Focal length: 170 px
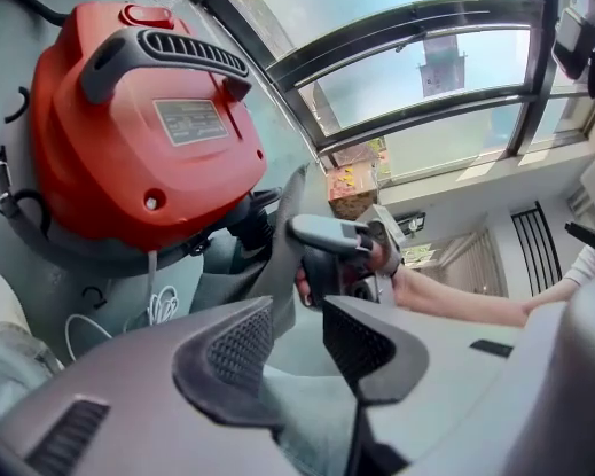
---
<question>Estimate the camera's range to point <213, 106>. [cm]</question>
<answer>About 11.3cm</answer>
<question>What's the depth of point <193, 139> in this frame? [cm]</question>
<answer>About 9.7cm</answer>
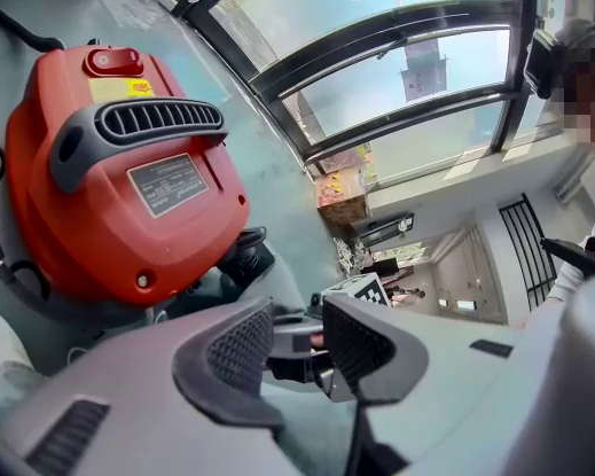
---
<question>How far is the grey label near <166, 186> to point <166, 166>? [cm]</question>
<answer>About 1.7cm</answer>
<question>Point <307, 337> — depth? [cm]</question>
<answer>About 16.8cm</answer>
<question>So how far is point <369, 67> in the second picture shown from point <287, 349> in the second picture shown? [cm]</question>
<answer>About 165.7cm</answer>
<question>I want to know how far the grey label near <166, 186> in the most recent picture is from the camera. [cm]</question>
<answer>About 10.2cm</answer>
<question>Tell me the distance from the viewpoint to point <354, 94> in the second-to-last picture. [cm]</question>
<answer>About 111.8cm</answer>
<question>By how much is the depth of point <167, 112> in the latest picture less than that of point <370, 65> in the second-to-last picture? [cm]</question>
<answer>79.2cm</answer>
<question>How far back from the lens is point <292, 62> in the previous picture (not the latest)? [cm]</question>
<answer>About 89.5cm</answer>
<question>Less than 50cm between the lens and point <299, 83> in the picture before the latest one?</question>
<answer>No</answer>
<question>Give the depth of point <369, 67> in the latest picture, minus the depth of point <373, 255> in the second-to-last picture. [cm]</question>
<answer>68.1cm</answer>
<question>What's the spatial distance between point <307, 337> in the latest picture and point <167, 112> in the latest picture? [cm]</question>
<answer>About 21.9cm</answer>
